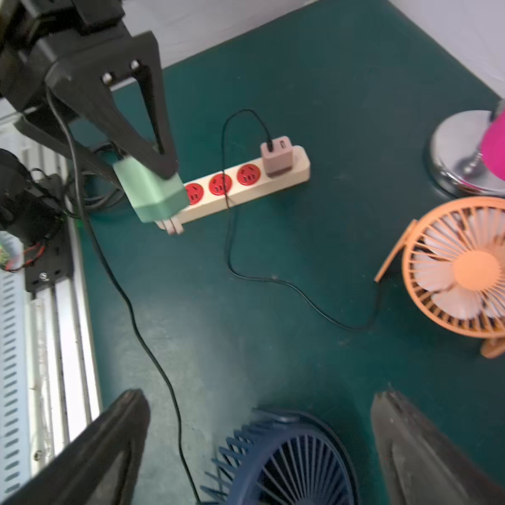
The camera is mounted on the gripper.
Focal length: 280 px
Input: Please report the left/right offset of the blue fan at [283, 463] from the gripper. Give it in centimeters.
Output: right 2.3 centimeters
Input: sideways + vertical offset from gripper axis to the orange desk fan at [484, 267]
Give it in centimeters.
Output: right 22.5 centimeters; down 5.5 centimeters
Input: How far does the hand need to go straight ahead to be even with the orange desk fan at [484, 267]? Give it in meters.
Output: around 0.182 meters
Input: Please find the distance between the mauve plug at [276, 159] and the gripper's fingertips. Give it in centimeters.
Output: around 34.3 centimeters
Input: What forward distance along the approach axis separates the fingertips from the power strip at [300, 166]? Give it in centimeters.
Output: around 37.4 centimeters
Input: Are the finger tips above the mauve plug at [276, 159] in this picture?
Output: no
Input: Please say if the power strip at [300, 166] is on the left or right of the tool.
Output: right
